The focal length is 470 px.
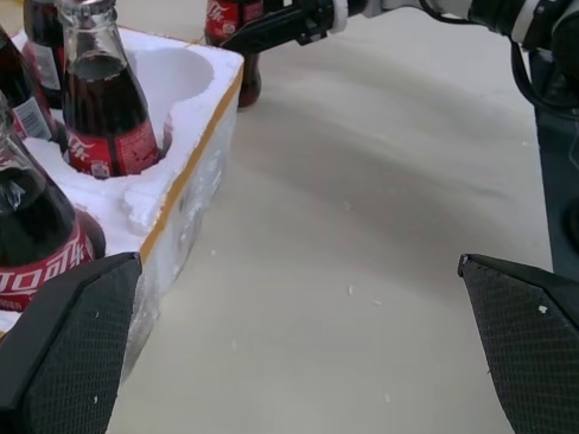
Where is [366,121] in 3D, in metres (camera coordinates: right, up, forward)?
(0.075, 0.095, 0.473)

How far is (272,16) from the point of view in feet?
1.306

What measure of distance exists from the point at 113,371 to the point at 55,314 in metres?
0.020

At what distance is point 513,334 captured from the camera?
0.084 metres

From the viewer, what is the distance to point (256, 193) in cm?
39.1

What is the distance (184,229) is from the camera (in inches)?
12.32

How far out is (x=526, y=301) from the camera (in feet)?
0.263

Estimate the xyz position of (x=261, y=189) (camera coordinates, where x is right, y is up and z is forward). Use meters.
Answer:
(-0.024, 0.023, 0.395)

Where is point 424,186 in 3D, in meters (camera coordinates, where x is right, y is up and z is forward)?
(0.117, 0.026, 0.420)

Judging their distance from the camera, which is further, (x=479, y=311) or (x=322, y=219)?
(x=322, y=219)

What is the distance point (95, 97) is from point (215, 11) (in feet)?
0.658

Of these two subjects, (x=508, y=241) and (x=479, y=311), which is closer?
(x=479, y=311)

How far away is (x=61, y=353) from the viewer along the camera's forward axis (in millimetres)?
63

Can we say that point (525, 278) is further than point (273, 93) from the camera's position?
No

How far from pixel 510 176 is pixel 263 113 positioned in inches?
9.40

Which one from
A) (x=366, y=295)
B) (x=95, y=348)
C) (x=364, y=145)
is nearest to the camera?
(x=95, y=348)

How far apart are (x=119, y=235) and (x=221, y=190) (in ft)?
0.518

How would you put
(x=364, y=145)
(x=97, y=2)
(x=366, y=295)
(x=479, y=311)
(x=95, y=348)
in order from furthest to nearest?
(x=364, y=145)
(x=366, y=295)
(x=97, y=2)
(x=479, y=311)
(x=95, y=348)

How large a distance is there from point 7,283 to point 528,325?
20.1 centimetres

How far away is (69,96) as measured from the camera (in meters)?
0.246

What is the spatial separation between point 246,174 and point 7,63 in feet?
0.650

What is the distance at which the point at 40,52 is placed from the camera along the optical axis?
31.4 cm

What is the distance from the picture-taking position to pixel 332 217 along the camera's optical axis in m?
0.382
